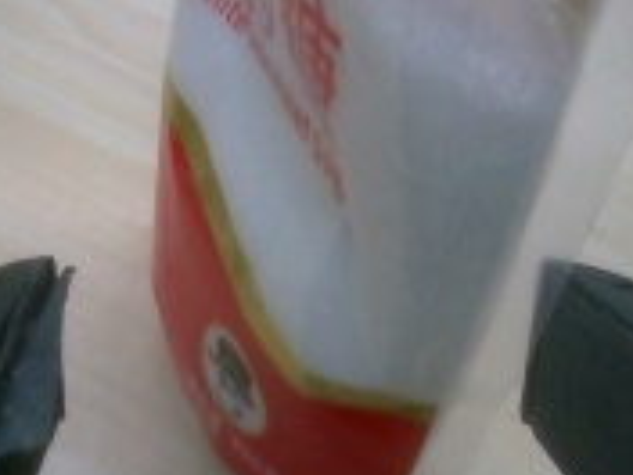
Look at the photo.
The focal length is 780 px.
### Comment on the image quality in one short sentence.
The image is blurry and low in detail, so the printing is hard to read.

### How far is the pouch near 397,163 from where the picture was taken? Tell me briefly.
About 9.6 cm from the camera.

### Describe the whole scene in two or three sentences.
A white and red plastic package with a gold-coloured stripe stands on a pale surface that looks like light wood. It has red lettering near the top and a round emblem on its red lower part. Dark gripper fingers show at the left and right edges of the photo.

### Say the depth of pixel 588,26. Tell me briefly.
Close to 8.1 cm.

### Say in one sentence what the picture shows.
The picture shows a close-up of a red and white package with red printing, on a light wood-like surface between two dark gripper fingers.

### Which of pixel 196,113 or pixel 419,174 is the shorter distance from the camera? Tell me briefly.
Pixel 419,174, it seems.

